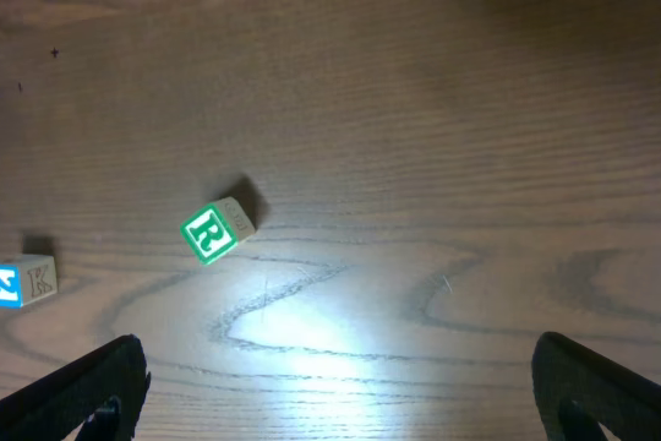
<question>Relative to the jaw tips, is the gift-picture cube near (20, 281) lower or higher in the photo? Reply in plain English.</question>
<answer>The gift-picture cube near (20, 281) is higher in the photo.</answer>
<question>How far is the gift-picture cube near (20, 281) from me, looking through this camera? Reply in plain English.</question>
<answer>It's about 11 in away.</answer>
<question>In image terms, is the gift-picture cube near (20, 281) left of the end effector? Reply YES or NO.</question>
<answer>YES</answer>
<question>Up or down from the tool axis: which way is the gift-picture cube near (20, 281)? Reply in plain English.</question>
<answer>It's down.</answer>
